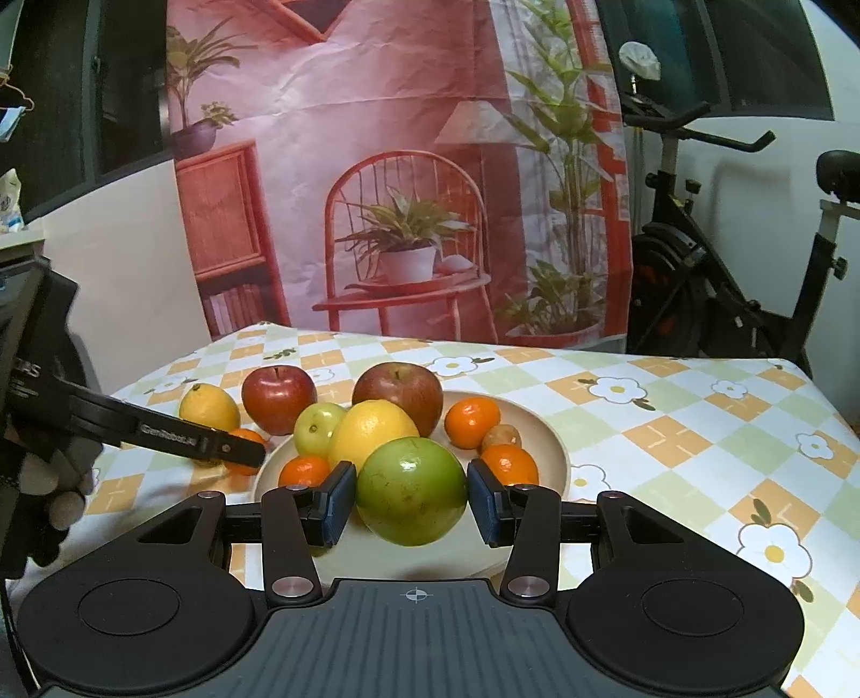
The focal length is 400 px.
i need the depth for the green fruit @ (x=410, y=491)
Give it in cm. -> 12.7 cm
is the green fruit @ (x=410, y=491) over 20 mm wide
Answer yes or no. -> yes
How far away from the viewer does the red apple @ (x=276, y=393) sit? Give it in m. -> 0.313 m
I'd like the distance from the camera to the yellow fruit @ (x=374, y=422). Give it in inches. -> 8.9 in
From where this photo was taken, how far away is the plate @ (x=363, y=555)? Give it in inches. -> 8.0 in
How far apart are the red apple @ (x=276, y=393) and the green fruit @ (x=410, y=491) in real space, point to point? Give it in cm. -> 21.8 cm
